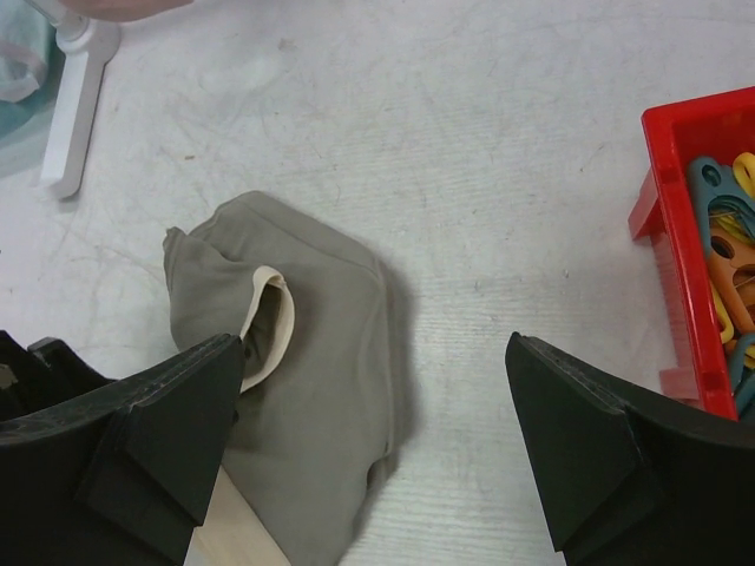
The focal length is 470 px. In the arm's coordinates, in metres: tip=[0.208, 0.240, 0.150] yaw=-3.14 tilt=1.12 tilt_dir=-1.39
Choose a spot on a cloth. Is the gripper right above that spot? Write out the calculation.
Cloth: at (310, 442)
Going straight down, the gripper lands at: (453, 362)
Gap right in the image ≈ -0.096 m
Gap up in the image ≈ -0.052 m
Image right, in the arm's axes = (cos(yaw), sin(yaw)) = (cos(-3.14), sin(-3.14)) = (-1.000, -0.002)
Image up, in the arm's axes = (-sin(yaw), cos(yaw)) = (0.002, -1.000)
Move = gap right × image right + gap up × image up = -0.096 × (-1.000, -0.002) + (-0.052) × (0.002, -1.000) = (0.096, 0.052) m
Target = tip + move = (0.208, 0.240) + (0.096, 0.052) = (0.304, 0.292) m
Distance to move = √(0.096² + 0.052²) = 0.109 m
Lined up (within 0.02 m)? 0.109 ≥ 0.02, so no
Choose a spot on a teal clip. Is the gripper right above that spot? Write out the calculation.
Teal clip: at (716, 191)
Going straight down, the gripper lands at: (453, 362)
Gap right in the image ≈ 0.138 m
Gap up in the image ≈ 0.076 m
Image right, in the arm's axes = (cos(yaw), sin(yaw)) = (cos(-3.14), sin(-3.14)) = (-1.000, -0.002)
Image up, in the arm's axes = (-sin(yaw), cos(yaw)) = (0.002, -1.000)
Move = gap right × image right + gap up × image up = 0.138 × (-1.000, -0.002) + 0.076 × (0.002, -1.000) = (-0.138, -0.076) m
Target = tip + move = (0.208, 0.240) + (-0.138, -0.076) = (0.070, 0.164) m
Distance to move = √((-0.138)² + (-0.076)²) = 0.158 m
Lined up (within 0.02 m)? 0.158 ≥ 0.02, so no
